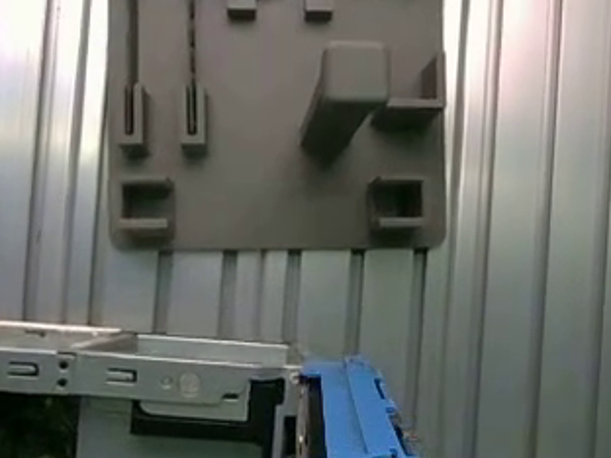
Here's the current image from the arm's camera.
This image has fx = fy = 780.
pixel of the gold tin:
Not found
measured distance the surface at column 584, row 45 to the surface at column 318, row 271 (inches):
9
grey fixture plate pixel:
column 279, row 69
